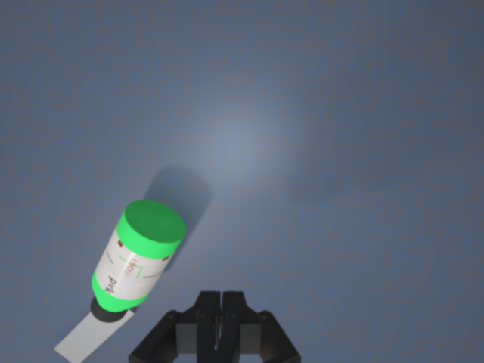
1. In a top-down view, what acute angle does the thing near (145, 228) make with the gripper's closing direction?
60 degrees
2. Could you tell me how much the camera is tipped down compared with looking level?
70 degrees
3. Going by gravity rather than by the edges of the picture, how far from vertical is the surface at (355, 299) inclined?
90 degrees
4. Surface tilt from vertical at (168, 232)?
0 degrees
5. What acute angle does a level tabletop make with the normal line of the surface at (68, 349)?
90 degrees
